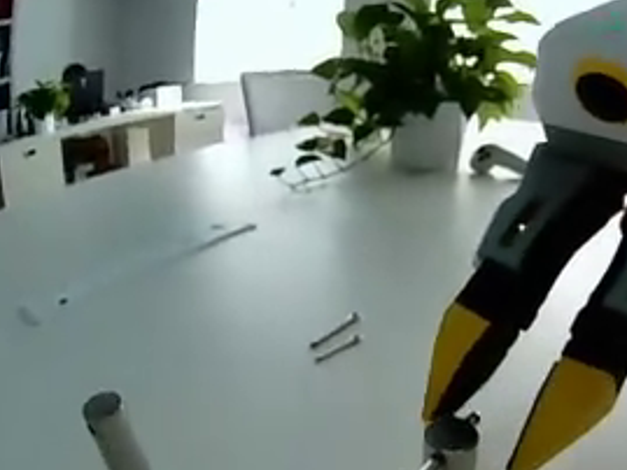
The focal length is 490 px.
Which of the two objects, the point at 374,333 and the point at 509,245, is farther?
the point at 374,333

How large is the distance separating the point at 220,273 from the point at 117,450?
29.7 cm

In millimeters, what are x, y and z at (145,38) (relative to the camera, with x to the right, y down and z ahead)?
(-1891, -2041, 4724)

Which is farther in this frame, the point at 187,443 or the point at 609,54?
the point at 187,443

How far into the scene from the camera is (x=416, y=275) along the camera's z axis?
1.446ft

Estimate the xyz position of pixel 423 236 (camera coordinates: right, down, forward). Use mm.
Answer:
(122, 1, 543)

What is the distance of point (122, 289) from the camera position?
1.488ft

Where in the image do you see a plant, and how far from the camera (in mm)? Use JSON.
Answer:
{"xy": [432, 61], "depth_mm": 812}

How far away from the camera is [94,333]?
0.375 meters

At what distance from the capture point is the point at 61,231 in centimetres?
65.5

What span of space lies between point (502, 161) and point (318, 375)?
66.4 cm

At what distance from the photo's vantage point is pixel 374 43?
898mm

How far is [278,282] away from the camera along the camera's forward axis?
443 mm

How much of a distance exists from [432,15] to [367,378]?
0.735 meters

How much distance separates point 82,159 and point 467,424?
13.706ft

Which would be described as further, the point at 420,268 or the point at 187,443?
the point at 420,268

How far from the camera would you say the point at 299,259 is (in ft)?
1.623

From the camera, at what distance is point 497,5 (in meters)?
0.745
